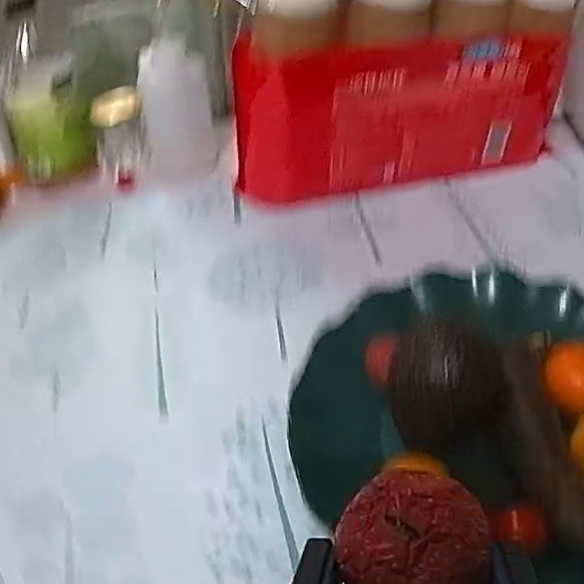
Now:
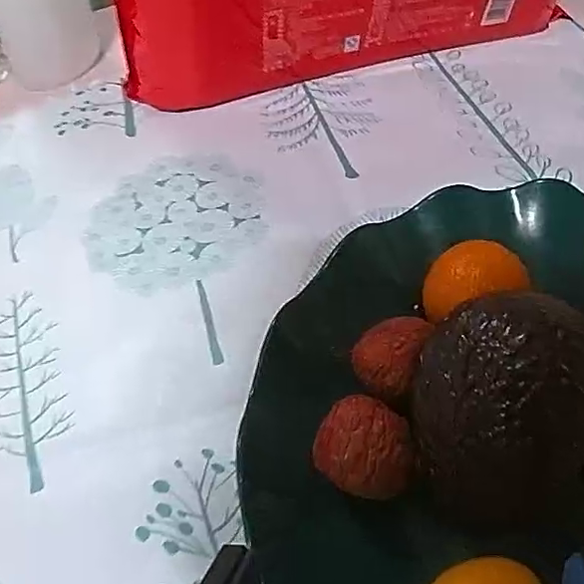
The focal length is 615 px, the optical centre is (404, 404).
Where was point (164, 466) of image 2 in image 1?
[245, 409]
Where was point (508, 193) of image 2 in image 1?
[470, 277]
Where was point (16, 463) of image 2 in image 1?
[151, 403]
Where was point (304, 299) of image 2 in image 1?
[338, 323]
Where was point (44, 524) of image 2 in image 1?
[164, 435]
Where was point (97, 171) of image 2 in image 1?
[214, 240]
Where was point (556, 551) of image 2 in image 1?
[469, 475]
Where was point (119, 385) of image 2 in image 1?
[222, 364]
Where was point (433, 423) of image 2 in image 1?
[394, 380]
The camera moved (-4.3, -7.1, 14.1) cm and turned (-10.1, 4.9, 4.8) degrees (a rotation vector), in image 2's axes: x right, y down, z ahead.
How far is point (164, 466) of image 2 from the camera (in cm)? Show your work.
In image 1: (245, 409)
Lens distortion: too large to triangulate
Depth ≈ 20.2 cm
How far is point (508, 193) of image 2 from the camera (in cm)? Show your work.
In image 1: (470, 277)
Lens distortion: too large to triangulate
Depth ≈ 23.9 cm
